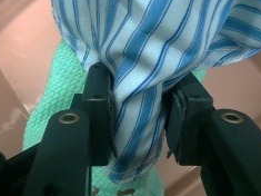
Depth reading at the striped cloth @ (173, 22)? -> approximately 0.071 m
Depth reading at the green textured cloth @ (62, 89)? -> approximately 0.111 m
Depth reading at the point at (223, 69)? -> approximately 0.200 m
Depth reading at the point at (220, 193)? -> approximately 0.071 m
Depth reading at the point at (238, 77)? -> approximately 0.198 m
